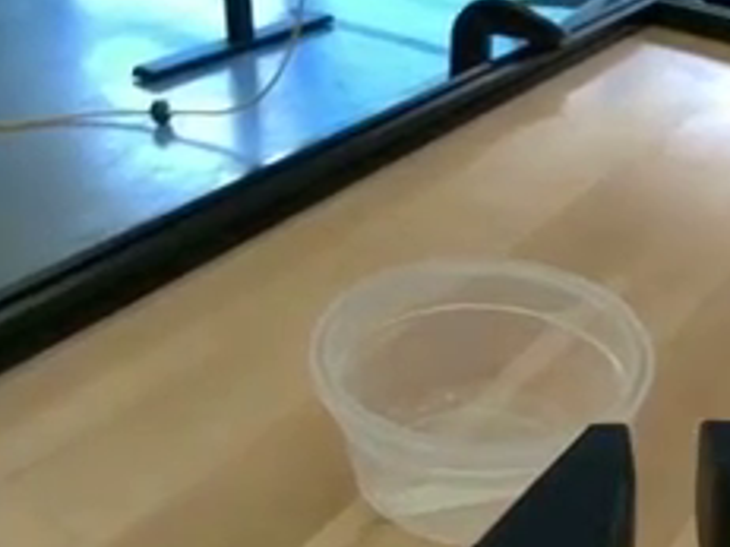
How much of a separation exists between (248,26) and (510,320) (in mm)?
3079

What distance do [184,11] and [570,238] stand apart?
11.032ft

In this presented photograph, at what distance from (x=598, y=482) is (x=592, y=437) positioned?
1.1 centimetres

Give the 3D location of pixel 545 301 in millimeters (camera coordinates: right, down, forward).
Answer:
(64, 10, 358)

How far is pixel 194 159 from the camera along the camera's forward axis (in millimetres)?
2671

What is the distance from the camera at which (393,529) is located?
328 millimetres

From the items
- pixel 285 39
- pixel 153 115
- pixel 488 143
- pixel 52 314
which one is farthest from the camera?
pixel 285 39

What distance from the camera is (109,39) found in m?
3.405

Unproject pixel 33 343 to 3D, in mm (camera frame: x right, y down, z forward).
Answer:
(-122, 26, 412)

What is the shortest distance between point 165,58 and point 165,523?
3.055m

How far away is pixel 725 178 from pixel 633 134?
0.073 metres

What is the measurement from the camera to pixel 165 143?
276.4 centimetres

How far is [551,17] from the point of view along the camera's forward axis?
71.0cm

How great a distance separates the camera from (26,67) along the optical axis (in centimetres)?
320.7

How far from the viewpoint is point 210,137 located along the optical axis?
9.146 feet

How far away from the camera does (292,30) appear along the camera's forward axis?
135.81 inches

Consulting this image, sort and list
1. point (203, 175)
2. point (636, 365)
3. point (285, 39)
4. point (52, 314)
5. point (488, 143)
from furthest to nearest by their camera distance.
point (285, 39), point (203, 175), point (488, 143), point (52, 314), point (636, 365)

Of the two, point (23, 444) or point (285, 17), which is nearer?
point (23, 444)

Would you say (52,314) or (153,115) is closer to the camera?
(52,314)

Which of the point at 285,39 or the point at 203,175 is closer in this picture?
the point at 203,175

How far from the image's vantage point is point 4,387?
397mm

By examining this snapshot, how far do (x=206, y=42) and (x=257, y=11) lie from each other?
11.06 inches

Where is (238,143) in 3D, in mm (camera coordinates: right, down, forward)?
(-314, -337, 2772)
